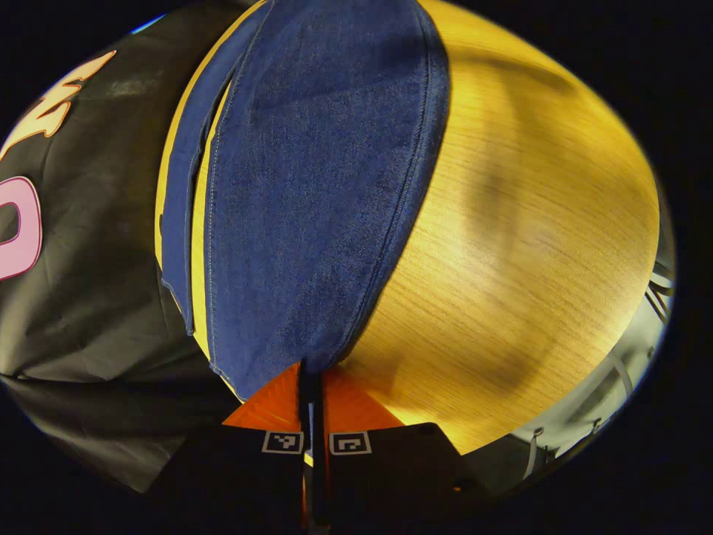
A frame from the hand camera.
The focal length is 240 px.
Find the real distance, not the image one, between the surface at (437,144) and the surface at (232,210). approx 16.5 centimetres
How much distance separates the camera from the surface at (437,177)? Around 8.9 centimetres.
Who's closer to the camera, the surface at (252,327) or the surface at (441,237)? Going with the surface at (441,237).
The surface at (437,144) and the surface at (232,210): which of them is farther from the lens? the surface at (232,210)
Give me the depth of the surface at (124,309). Looks like 46.1 centimetres.
